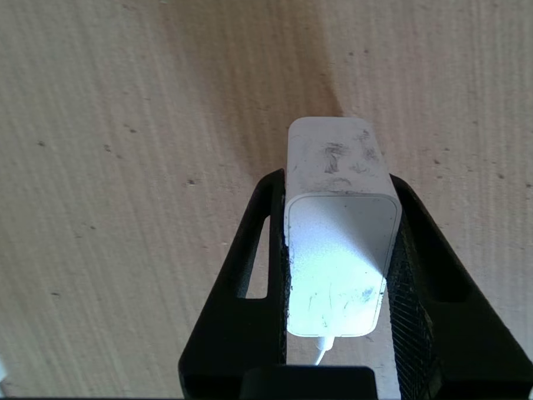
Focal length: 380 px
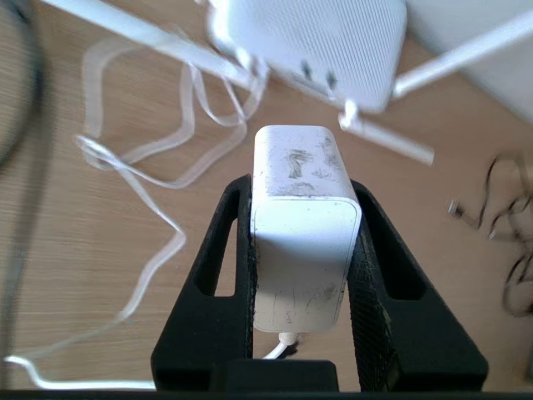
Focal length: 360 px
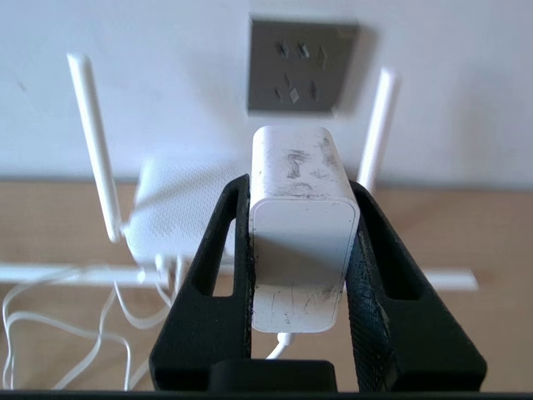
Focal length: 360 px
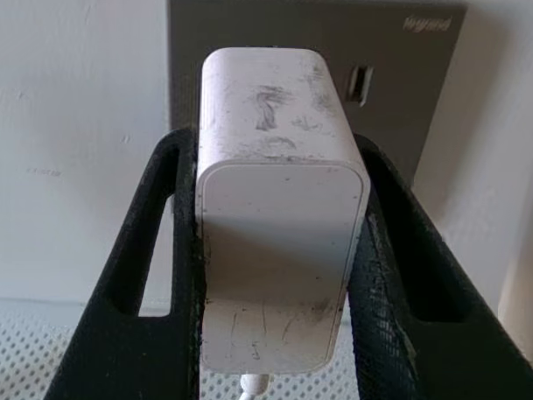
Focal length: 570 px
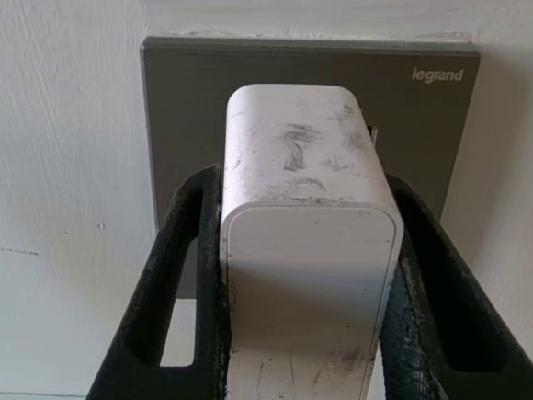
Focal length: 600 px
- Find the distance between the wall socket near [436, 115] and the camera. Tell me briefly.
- Close to 169 millimeters.
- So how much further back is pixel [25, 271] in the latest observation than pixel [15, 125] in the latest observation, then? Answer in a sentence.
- Pixel [25, 271] in the latest observation is farther by 31 millimeters.
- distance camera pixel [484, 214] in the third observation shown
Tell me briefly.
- About 395 millimeters from the camera.
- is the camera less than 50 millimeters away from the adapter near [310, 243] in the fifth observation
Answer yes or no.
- No
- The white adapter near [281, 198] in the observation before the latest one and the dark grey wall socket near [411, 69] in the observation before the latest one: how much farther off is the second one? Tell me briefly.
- 87 millimeters, approximately.
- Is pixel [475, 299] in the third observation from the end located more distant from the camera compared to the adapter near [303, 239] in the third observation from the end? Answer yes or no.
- Yes
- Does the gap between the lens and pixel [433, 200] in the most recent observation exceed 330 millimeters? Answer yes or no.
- No
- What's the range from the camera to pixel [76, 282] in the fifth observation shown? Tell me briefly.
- Depth: 214 millimeters.
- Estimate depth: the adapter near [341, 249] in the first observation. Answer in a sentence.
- It's roughly 96 millimeters from the lens.
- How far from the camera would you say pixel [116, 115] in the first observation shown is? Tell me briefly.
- Maybe 140 millimeters.
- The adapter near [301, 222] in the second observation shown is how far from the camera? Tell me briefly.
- Estimated at 96 millimeters.
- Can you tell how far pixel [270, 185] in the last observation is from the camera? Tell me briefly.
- 98 millimeters.
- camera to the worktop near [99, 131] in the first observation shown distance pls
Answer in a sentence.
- It's 142 millimeters away.
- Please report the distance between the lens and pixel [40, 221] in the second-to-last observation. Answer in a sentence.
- Its depth is about 233 millimeters.
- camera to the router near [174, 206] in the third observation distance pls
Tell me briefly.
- 345 millimeters or so.
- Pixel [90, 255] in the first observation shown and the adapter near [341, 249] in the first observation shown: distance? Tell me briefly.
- Estimated: 108 millimeters.
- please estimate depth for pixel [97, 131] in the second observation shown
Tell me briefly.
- Roughly 266 millimeters from the viewpoint.
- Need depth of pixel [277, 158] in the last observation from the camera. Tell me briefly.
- 105 millimeters or so.
